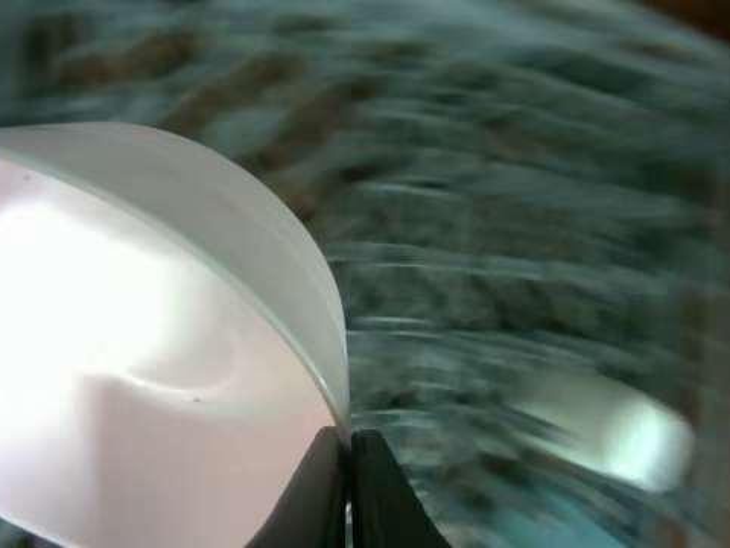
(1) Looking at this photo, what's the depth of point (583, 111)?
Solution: approximately 14.8 inches
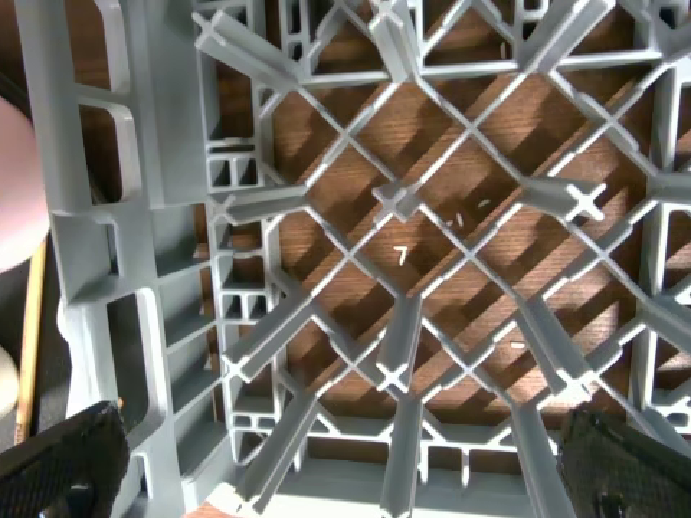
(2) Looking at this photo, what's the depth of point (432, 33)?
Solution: approximately 7.7 inches
